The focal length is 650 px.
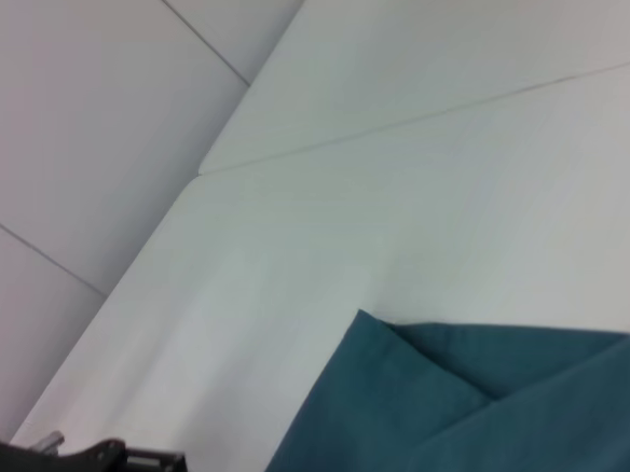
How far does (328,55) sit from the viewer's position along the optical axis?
860 millimetres

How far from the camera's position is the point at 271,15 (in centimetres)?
106.6

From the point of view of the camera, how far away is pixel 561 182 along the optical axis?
0.411 metres

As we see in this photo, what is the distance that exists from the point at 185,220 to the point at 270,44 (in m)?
0.373

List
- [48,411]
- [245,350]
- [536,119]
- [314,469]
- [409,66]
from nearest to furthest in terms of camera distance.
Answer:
[314,469], [536,119], [245,350], [409,66], [48,411]

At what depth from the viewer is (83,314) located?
0.927 m

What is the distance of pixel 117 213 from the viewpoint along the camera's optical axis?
0.943 m

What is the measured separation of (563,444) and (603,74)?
0.270 meters

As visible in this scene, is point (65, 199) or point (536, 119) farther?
point (65, 199)

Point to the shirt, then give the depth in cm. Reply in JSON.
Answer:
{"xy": [470, 405], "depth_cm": 34.2}

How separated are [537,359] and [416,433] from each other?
0.250 feet

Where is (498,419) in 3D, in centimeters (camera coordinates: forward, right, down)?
(32.3, 9.0, 9.0)

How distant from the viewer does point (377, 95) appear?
682 millimetres

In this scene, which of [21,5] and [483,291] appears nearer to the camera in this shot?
[483,291]

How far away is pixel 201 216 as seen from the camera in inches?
32.51

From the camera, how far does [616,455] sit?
0.894 ft

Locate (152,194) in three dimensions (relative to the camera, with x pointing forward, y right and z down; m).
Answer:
(0.970, -0.240, -0.062)

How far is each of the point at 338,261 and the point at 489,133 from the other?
0.155 metres
